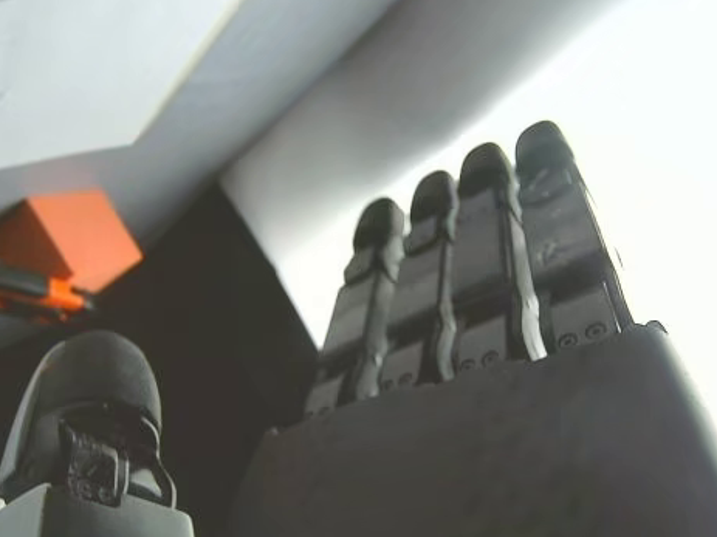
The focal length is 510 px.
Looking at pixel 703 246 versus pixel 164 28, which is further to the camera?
pixel 703 246

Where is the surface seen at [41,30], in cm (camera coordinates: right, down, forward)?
(-11.6, -8.7, 19.5)

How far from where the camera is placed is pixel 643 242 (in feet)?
1.232

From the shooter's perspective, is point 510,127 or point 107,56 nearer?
point 107,56

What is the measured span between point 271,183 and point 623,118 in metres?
0.294

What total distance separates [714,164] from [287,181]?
1.092ft

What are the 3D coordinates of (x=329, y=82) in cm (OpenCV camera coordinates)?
(-2.4, -15.1, 42.9)

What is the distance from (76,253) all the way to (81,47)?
0.508 feet

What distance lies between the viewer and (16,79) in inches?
8.39

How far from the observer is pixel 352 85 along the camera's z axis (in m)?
0.420

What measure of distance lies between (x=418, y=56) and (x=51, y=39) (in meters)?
0.254

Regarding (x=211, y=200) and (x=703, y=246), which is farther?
(x=211, y=200)

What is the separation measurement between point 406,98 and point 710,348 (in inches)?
11.96

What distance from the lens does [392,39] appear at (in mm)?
391

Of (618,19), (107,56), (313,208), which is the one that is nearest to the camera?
(107,56)

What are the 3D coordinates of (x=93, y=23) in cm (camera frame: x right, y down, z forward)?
(-10.4, -9.6, 21.0)

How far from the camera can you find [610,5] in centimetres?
32.2

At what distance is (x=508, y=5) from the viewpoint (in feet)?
1.135

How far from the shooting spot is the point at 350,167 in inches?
17.52

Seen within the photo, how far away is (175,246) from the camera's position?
1.944ft

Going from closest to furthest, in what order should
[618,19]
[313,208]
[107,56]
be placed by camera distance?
[107,56], [618,19], [313,208]

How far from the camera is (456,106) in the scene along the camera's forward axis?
38.9 centimetres

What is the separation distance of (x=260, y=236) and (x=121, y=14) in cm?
30.0
